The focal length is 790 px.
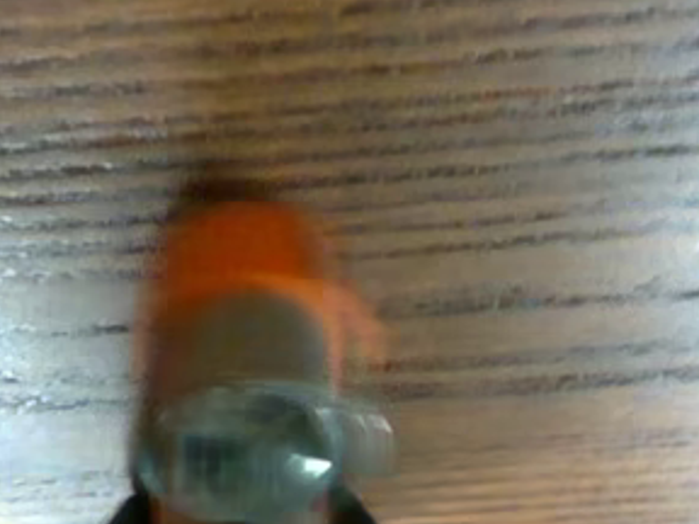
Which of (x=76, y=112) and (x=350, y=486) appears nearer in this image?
(x=76, y=112)

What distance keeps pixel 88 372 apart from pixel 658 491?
2.63 inches

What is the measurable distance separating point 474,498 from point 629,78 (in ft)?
0.17

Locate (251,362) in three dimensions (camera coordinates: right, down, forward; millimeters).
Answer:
(-8, 8, 64)

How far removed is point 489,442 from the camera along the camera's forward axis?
0.296 ft

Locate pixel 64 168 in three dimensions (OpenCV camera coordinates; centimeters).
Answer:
(-2.5, -0.8, 6.6)

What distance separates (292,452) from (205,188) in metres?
0.02

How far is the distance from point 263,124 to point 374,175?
0.42 inches

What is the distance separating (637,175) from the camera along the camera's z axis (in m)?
0.07

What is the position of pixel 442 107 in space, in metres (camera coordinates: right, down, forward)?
(0.007, -0.012, 0.065)

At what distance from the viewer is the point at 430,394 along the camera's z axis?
8.5cm

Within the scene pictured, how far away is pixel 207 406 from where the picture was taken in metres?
0.06

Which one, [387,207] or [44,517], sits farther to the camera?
[44,517]

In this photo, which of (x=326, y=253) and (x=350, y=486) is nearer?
(x=326, y=253)

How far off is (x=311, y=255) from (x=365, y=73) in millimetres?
18

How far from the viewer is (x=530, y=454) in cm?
9.2

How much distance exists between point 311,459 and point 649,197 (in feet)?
0.12

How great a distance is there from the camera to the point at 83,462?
88 mm

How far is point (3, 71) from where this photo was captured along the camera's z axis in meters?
0.06

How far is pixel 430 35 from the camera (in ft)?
0.20

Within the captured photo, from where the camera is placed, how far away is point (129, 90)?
2.44 inches
